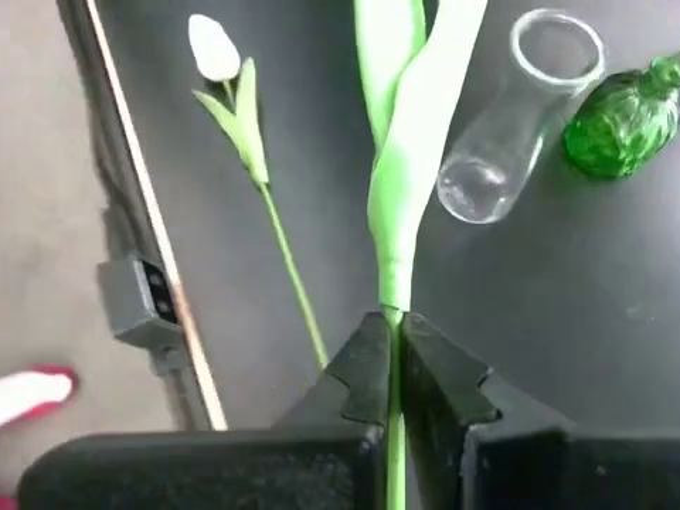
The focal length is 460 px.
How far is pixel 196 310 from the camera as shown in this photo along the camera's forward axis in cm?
31.5

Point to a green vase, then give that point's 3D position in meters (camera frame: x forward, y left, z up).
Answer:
[622, 121], at (0.299, -0.190, 0.090)

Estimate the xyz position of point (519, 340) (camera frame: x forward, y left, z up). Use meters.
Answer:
(0.302, -0.120, -0.057)

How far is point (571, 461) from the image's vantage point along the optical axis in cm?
3.5

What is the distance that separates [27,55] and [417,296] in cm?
38.5

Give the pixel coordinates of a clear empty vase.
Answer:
(520, 114)

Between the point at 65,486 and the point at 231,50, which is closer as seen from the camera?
the point at 65,486

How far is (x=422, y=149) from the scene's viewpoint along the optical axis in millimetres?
103

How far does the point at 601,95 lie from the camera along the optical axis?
1.040 ft

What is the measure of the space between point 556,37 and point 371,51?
0.144m

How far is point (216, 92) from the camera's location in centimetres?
37.6

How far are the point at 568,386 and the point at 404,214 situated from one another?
0.818 ft

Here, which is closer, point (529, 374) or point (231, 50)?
point (529, 374)

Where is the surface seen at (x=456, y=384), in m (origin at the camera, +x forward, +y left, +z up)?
(0.070, -0.018, -0.020)

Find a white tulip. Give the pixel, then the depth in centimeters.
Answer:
(214, 50), 35.7 centimeters

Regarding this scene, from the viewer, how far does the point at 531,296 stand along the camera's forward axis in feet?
1.023

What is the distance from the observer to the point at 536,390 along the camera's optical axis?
0.956 ft

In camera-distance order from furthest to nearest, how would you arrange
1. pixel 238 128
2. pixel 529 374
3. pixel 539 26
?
pixel 238 128, pixel 529 374, pixel 539 26

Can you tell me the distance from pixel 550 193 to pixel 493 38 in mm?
151

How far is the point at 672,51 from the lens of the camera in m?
0.381
